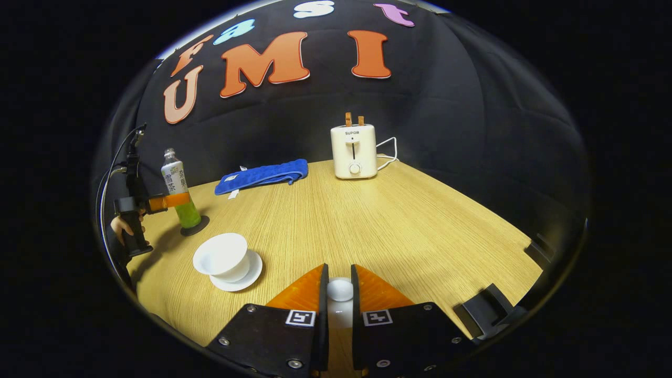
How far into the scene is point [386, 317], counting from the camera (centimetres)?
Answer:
6.1 cm.
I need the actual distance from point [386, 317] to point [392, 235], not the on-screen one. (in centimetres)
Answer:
19.9 cm.
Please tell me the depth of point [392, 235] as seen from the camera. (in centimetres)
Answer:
24.9 cm.
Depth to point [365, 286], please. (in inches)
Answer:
4.0 in.
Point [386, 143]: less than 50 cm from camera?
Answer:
Nope.
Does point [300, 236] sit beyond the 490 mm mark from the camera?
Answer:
Nope.
